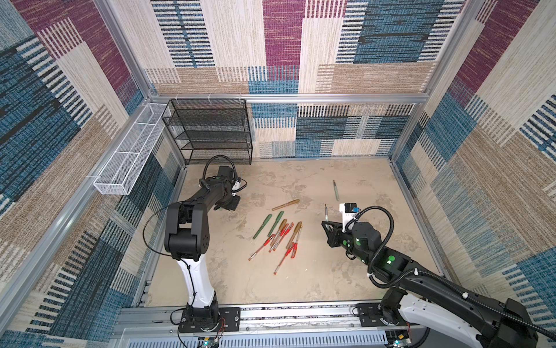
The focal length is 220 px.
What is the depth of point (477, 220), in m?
0.742
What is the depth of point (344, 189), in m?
1.092
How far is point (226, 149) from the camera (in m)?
1.209
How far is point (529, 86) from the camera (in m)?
0.573
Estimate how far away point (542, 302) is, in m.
0.564
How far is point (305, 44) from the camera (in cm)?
80.5
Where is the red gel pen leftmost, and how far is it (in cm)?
(266, 243), 92.2 cm
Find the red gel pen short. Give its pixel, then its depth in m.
(295, 248), 0.906 m
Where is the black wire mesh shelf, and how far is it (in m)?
(206, 131), 1.111 m
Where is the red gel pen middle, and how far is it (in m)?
(283, 236), 0.940 m
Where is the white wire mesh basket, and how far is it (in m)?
(120, 174), 0.719 m
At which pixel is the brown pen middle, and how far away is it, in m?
(281, 226), 0.958 m
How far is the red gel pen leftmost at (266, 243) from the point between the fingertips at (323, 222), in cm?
27.8
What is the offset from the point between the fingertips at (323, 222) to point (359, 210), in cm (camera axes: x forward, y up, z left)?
-11.5, 5.7, -8.6
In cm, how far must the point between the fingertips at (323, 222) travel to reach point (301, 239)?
19.4
